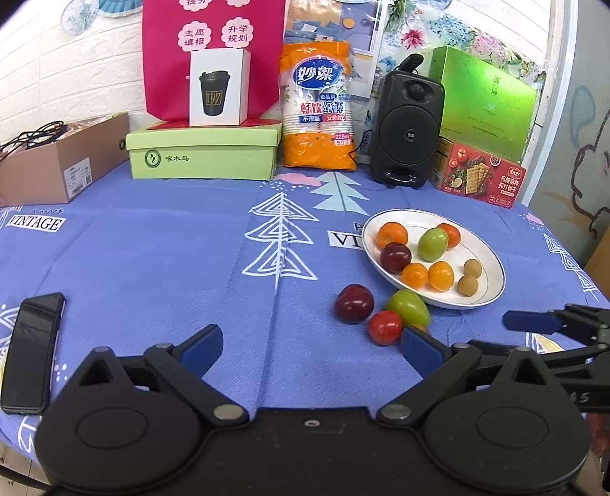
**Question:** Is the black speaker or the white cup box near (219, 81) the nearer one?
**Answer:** the white cup box

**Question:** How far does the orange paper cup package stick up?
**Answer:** 24.3 centimetres

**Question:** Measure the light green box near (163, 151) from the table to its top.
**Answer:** 8.7 centimetres

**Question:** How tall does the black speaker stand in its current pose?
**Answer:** 21.7 centimetres

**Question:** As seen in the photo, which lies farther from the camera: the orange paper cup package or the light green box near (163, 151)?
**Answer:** the orange paper cup package

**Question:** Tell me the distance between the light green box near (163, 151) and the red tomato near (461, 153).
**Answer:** 56.2 centimetres

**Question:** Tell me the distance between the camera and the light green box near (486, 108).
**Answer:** 46.7 centimetres

